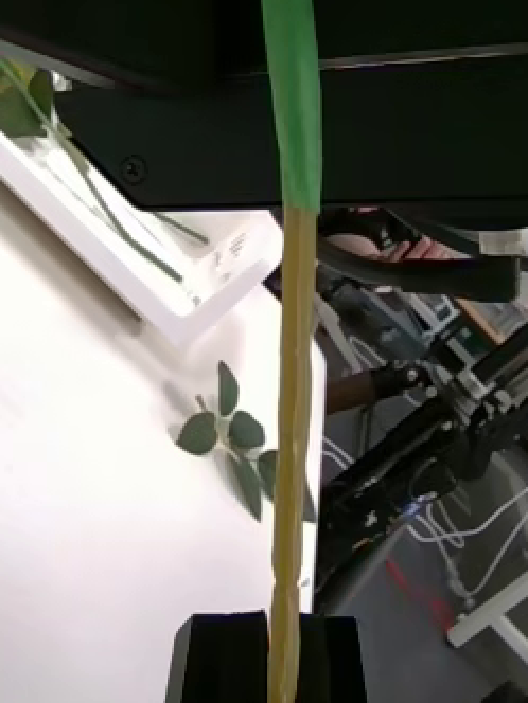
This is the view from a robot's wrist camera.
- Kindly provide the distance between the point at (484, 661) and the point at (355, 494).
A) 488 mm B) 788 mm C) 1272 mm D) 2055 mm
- D)
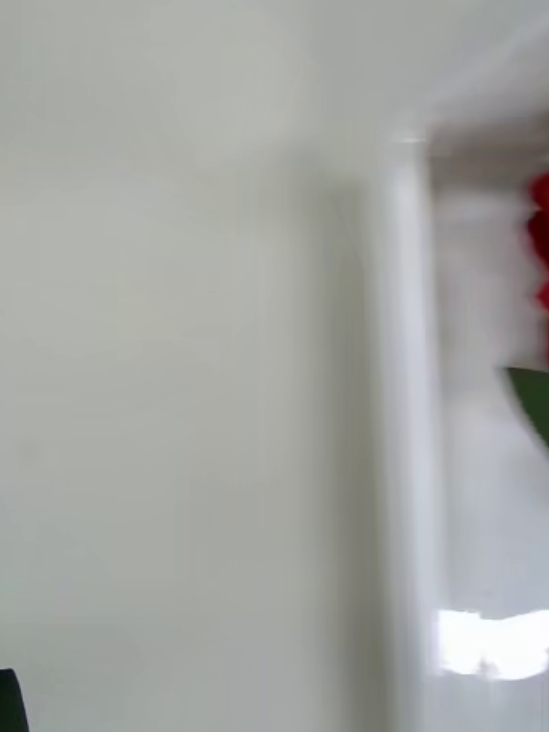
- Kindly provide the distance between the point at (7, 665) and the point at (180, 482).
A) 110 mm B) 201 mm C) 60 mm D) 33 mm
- A)
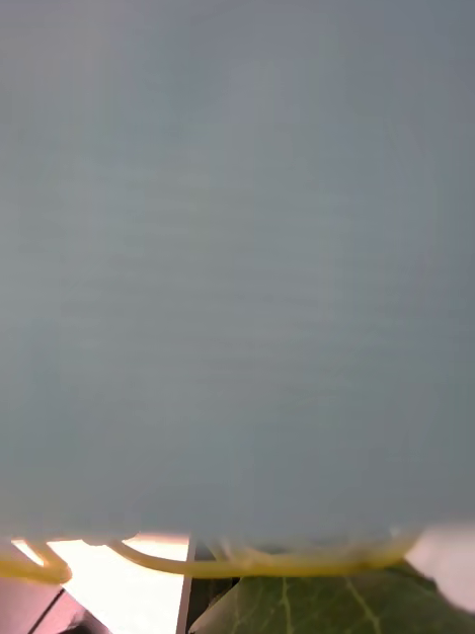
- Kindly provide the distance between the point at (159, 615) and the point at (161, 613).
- 4 mm
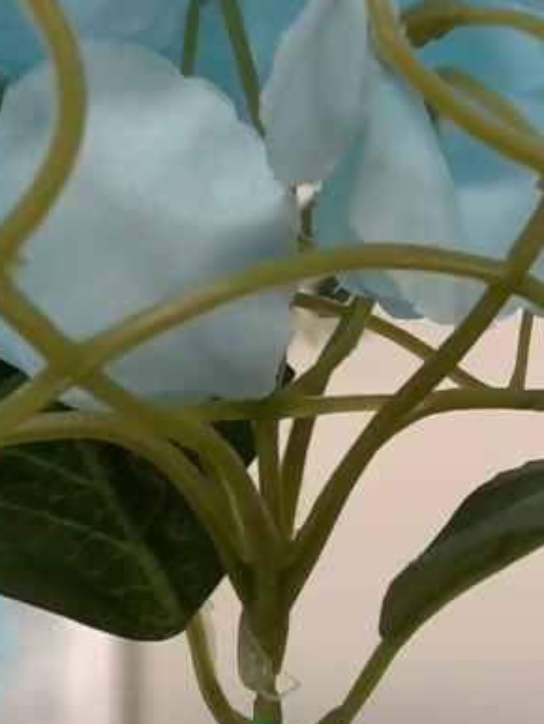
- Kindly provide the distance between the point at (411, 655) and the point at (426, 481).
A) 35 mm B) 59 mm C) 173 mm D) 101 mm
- D)
